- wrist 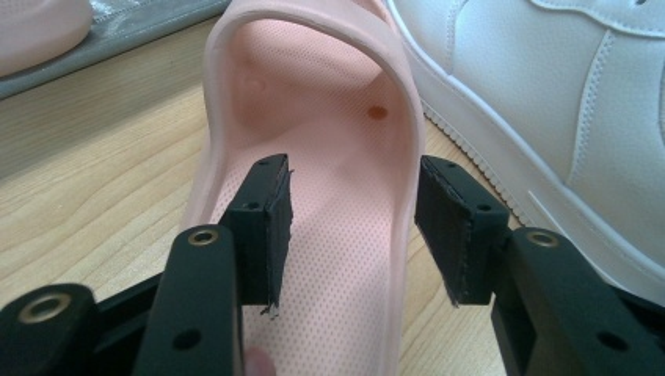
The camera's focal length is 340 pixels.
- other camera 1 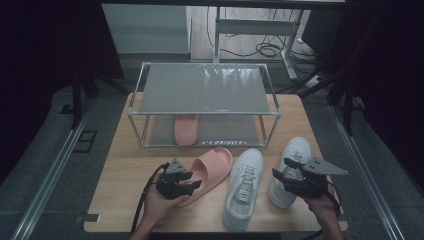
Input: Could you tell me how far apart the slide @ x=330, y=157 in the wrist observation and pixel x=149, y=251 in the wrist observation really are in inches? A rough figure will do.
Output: 4 inches
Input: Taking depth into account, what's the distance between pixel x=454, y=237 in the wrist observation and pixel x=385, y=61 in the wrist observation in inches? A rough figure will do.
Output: 2 inches
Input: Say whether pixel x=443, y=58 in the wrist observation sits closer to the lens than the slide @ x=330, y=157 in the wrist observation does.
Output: no
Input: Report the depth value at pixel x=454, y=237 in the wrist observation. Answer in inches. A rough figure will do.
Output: 3 inches
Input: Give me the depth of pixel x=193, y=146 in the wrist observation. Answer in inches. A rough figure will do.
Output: 7 inches
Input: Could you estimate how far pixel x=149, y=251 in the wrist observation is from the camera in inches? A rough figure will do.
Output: 6 inches
